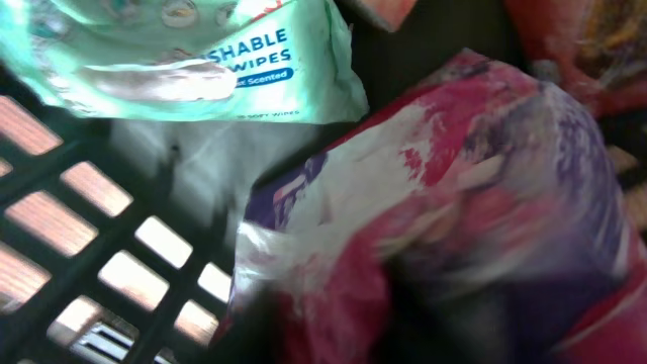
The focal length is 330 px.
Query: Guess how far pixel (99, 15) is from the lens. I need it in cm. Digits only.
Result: 9.8
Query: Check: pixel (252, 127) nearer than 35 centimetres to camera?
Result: yes
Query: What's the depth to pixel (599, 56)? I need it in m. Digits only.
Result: 0.111
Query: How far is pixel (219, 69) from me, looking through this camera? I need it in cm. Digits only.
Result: 9.8
